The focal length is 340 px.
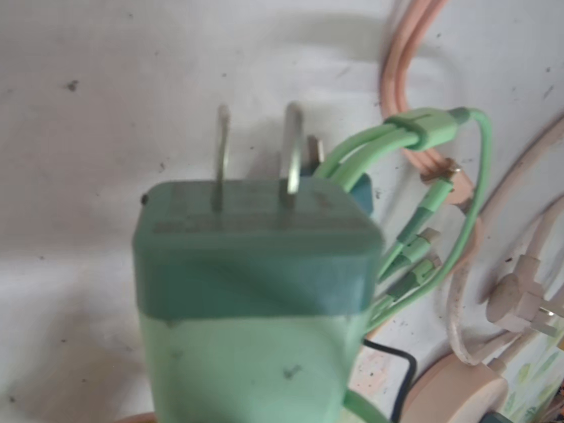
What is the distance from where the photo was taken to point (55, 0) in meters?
0.07

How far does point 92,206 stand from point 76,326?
0.130 ft

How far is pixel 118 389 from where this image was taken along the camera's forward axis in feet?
0.38

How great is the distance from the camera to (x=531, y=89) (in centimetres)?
22.1

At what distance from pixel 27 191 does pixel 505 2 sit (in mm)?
208

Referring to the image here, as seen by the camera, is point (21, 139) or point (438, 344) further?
point (438, 344)

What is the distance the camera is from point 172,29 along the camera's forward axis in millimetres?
91

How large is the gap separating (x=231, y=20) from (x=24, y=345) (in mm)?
113

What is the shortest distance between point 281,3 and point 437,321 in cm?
23.1

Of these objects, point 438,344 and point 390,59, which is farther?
point 438,344

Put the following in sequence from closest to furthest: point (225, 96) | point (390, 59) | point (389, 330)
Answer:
point (225, 96), point (390, 59), point (389, 330)

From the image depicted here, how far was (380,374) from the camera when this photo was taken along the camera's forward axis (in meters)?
0.25

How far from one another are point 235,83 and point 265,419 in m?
0.09

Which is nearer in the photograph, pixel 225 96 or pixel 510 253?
pixel 225 96

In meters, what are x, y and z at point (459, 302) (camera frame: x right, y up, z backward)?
(0.104, -0.053, -0.237)

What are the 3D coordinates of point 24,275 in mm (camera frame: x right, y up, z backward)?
(-75, -18, -86)

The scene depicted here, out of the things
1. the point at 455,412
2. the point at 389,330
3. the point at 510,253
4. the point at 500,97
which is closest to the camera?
the point at 500,97

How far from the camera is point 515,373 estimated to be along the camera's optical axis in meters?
0.43

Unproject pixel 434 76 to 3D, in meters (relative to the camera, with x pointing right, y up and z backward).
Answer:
(0.063, 0.054, -0.166)

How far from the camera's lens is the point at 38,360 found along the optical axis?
9.5 centimetres

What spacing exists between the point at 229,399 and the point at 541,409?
0.67m

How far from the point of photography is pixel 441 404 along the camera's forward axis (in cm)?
26.7

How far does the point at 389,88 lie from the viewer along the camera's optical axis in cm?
14.7
